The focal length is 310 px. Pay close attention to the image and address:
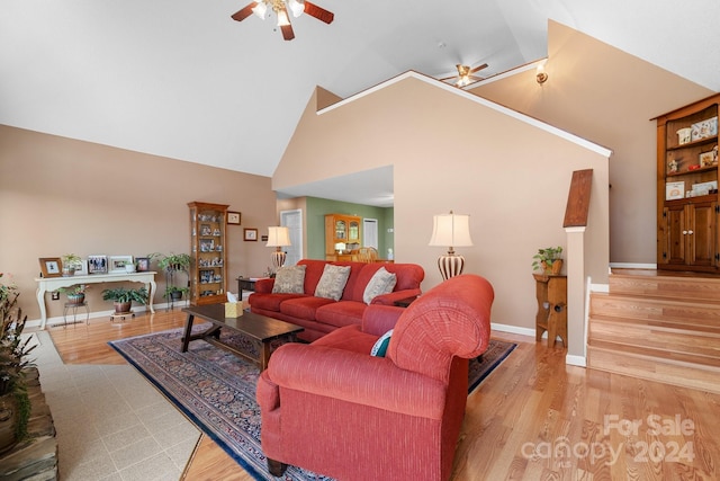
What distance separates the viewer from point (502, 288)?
380 centimetres

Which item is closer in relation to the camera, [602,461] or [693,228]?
[602,461]

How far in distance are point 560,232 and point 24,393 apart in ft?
14.1

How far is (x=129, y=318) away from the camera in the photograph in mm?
4512

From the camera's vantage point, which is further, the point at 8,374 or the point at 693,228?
the point at 693,228

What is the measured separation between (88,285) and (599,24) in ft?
24.7

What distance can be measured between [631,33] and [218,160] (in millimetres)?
6164

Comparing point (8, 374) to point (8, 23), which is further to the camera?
point (8, 23)

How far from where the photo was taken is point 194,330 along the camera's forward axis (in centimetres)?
388

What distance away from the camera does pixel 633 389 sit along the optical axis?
2289mm

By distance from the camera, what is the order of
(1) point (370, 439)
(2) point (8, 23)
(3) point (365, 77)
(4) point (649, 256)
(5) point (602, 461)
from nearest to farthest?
(1) point (370, 439), (5) point (602, 461), (2) point (8, 23), (4) point (649, 256), (3) point (365, 77)

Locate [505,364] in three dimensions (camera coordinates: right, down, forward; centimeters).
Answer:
(129, 110, 276)

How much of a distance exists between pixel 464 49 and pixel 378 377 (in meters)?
6.05

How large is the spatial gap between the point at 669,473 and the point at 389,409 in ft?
4.75

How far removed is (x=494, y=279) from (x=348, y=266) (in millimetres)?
1826

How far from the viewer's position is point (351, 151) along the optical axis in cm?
522

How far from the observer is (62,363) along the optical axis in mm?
2869

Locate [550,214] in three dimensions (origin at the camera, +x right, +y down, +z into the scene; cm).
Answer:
(213, -29, 347)

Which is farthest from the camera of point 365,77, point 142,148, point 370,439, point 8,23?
point 365,77

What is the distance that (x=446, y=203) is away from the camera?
4.23m

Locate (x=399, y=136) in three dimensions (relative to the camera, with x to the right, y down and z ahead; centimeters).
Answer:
(60, -155, 466)

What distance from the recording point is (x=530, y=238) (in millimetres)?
3604

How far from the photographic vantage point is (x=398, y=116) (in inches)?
184
